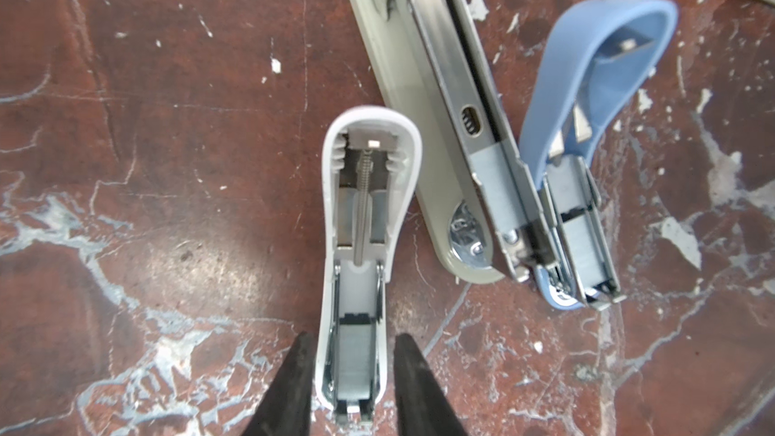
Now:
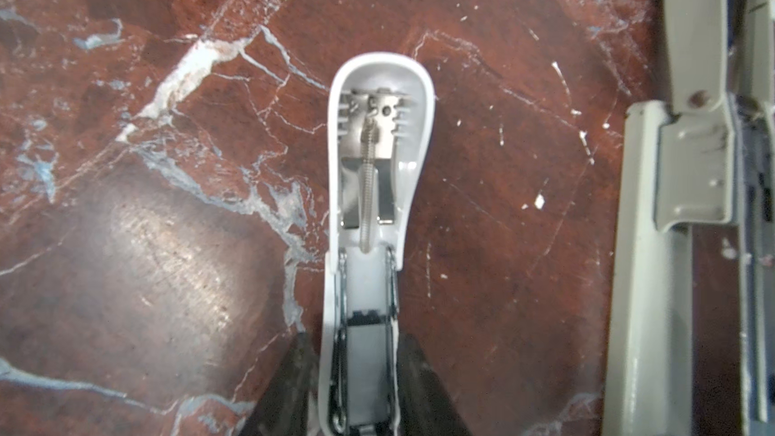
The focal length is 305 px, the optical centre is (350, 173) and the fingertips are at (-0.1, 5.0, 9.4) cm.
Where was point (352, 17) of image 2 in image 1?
out of view
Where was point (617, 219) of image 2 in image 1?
[359, 31]
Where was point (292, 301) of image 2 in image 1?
[109, 285]
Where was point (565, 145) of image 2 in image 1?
out of view
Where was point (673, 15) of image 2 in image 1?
out of view
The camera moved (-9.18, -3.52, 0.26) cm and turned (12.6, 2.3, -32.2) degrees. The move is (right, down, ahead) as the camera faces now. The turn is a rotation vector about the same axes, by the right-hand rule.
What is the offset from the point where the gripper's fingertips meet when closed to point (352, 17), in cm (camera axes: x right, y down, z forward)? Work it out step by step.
In image 1: out of view, so can't triangulate
Depth ≈ 12.0 cm
Right of the camera ≈ 0.1 cm
Down from the camera ≈ -5.8 cm
Offset = (right, down, depth) − fingertips = (0.1, -5.8, 12.0) − (-0.1, 5.0, 9.4) = (0.2, -10.8, 2.6) cm
If I closed now, would that point be between the fingertips? no
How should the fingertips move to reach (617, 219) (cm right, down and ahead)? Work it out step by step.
In image 1: (359, 31)
Lens distortion: small
With the camera's turn undone = (359, 31) rotated by (-12.6, -2.3, 32.2) degrees = (399, 124)
Disparity in x = 399 − 617 = -218 px
Pixels from centre = 399 − 350 = 49 px
Depth = (focal length × move right − pixels from centre × move ahead) ÷ disparity = (305 × (-9.18) − 49 × 0.26) ÷ (-218) = (-2799.9 − 12.74) ÷ (-218) = -2812.64 ÷ (-218) = 12.9 cm
Right of the camera ≈ 11.4 cm
Down from the camera ≈ 1.8 cm
Offset = (right, down, depth) − fingertips = (11.4, 1.8, 12.9) − (-0.1, 5.0, 9.4) = (11.5, -3.2, 3.5) cm
If I closed now, would that point be between the fingertips? no
